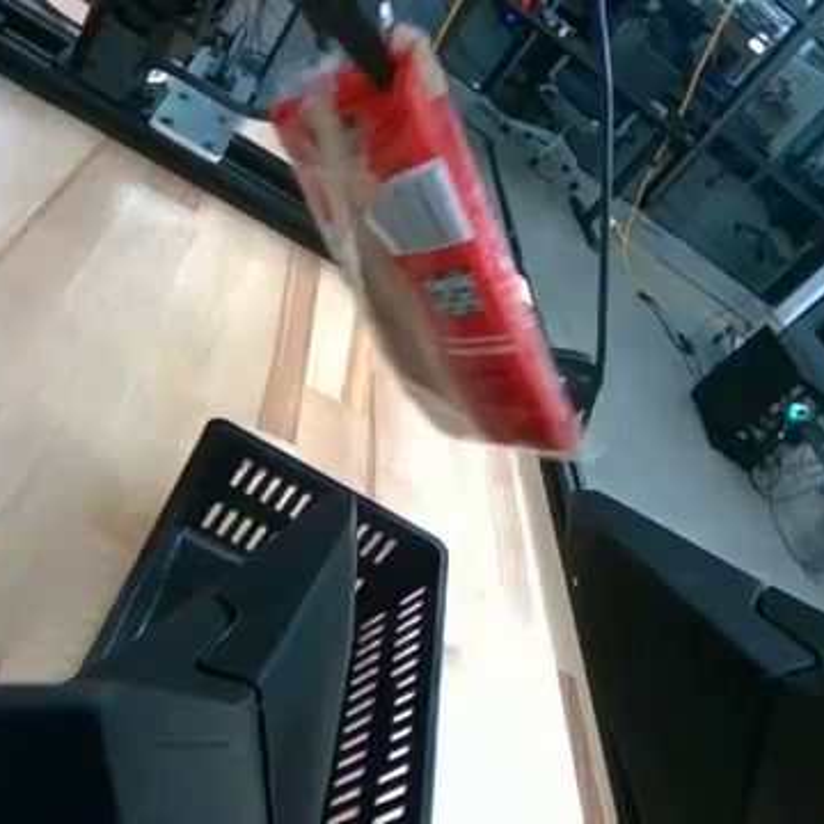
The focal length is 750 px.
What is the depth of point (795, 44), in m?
3.88
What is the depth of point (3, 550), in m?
0.26
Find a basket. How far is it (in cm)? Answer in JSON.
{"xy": [246, 488], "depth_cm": 30.1}
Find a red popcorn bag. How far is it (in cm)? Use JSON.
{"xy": [374, 140], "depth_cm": 24.7}
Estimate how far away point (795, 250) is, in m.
4.39
